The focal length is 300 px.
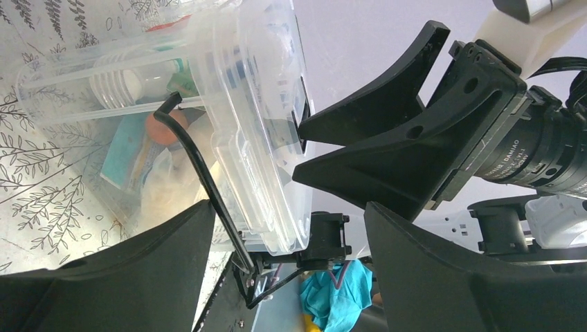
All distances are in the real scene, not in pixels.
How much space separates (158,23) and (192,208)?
255 millimetres

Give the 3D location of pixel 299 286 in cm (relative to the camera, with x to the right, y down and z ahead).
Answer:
(1.2, 32.4, 82.1)

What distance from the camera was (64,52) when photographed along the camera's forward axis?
0.191m

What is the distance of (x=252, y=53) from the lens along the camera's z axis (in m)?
0.145

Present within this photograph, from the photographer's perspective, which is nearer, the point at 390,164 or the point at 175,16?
the point at 390,164

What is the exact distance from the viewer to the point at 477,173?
18.8cm

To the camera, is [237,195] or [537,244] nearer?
[237,195]

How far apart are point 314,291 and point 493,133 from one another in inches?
29.31

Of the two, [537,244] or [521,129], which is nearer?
[521,129]

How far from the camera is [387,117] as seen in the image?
227 millimetres

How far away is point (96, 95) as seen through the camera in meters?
0.156

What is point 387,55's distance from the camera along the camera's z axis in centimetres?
64.1

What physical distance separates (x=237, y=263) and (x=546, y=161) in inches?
13.83

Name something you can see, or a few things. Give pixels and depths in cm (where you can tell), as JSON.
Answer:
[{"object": "white-capped bottle", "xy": [124, 86], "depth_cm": 15.1}, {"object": "black wire latch", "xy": [201, 173]}]

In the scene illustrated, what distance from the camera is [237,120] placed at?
0.144m

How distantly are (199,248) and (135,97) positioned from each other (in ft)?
0.288

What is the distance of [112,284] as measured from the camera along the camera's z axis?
65 millimetres

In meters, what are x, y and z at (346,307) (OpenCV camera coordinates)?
(0.139, 0.372, 0.799)
